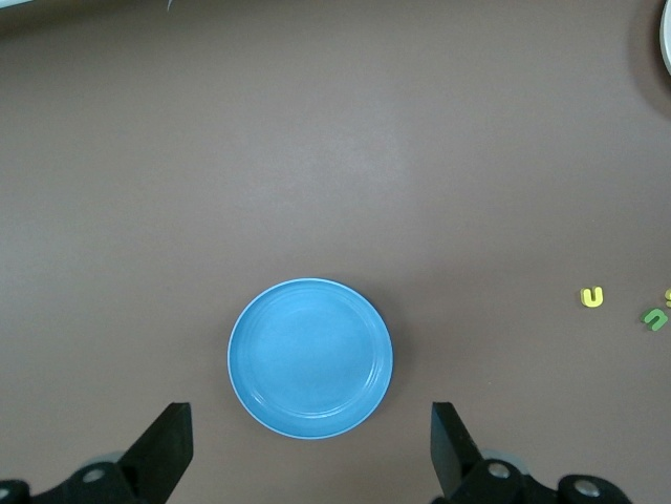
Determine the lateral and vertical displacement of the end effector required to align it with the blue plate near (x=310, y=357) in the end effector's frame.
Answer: Go 25 mm left and 93 mm down.
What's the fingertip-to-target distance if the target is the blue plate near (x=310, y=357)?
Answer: The blue plate near (x=310, y=357) is 348 mm away.
